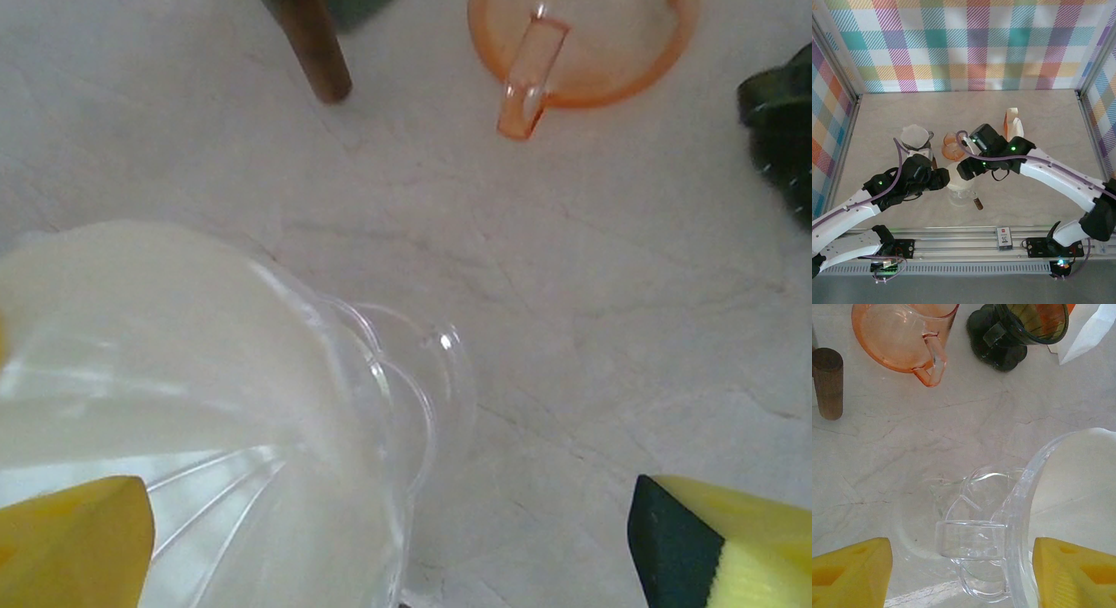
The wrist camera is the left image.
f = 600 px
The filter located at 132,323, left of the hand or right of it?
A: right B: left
B
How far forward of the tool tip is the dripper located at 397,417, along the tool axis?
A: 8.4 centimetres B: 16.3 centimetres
B
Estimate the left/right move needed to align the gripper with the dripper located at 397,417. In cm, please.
0.5 centimetres to the right
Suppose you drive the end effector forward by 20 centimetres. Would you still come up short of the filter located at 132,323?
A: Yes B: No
B
